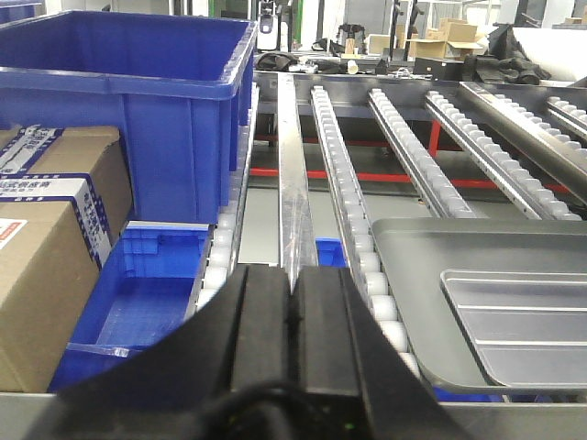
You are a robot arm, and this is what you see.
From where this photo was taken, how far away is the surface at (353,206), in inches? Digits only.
22.9
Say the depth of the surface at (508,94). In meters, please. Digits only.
1.089
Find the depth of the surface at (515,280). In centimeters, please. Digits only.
46.8
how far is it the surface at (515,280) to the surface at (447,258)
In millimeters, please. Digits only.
69
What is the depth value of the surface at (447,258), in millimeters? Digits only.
502
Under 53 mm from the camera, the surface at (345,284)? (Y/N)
N
